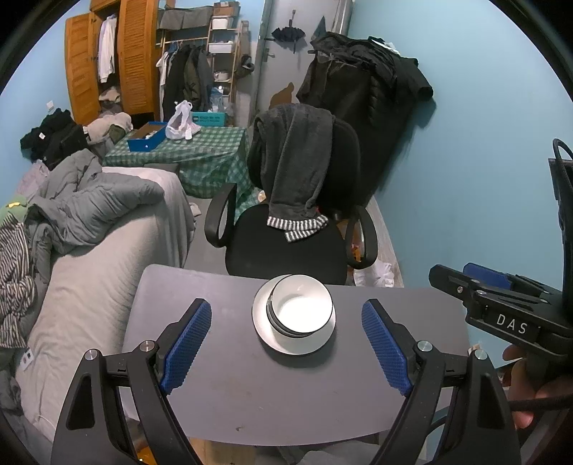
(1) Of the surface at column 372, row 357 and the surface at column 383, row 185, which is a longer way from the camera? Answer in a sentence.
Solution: Of the surface at column 372, row 357 and the surface at column 383, row 185, the more distant from the viewpoint is the surface at column 383, row 185.
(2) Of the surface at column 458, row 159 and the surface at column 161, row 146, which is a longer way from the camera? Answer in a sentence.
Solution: Of the surface at column 458, row 159 and the surface at column 161, row 146, the more distant from the viewpoint is the surface at column 161, row 146.
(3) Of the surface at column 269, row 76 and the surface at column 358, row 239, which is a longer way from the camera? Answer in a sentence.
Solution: Of the surface at column 269, row 76 and the surface at column 358, row 239, the more distant from the viewpoint is the surface at column 269, row 76.
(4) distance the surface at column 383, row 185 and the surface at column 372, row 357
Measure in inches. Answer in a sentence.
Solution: The vector from the surface at column 383, row 185 to the surface at column 372, row 357 has a length of 38.4 inches.
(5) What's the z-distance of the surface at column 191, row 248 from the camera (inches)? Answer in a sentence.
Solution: The surface at column 191, row 248 lies at roughly 50.5 inches from the camera.
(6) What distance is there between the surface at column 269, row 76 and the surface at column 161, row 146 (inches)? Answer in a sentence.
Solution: The direct distance between the surface at column 269, row 76 and the surface at column 161, row 146 works out to 66.7 inches.
